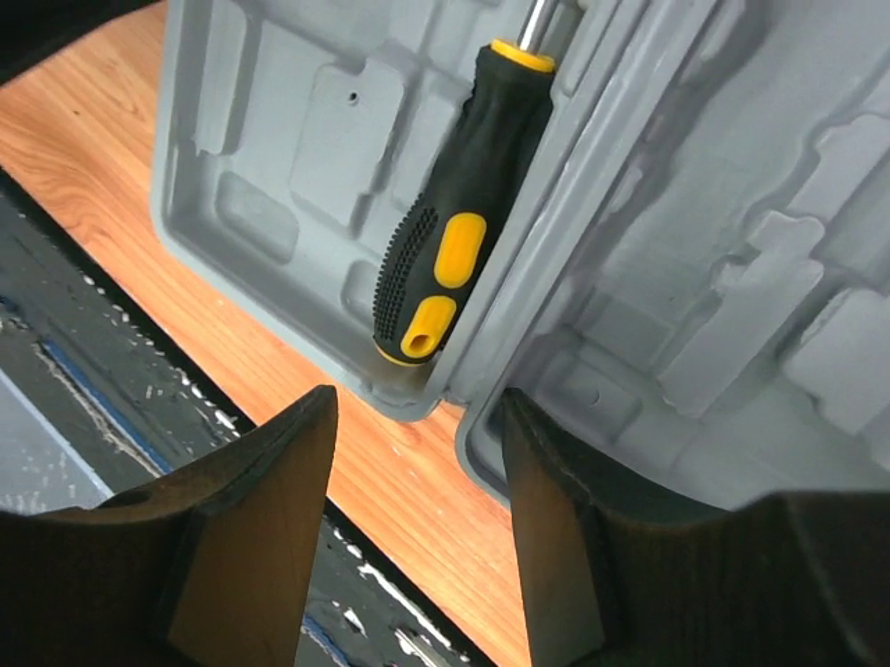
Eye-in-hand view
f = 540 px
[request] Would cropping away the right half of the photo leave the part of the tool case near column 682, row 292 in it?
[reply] no
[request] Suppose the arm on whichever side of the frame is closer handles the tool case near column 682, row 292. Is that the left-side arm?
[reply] no
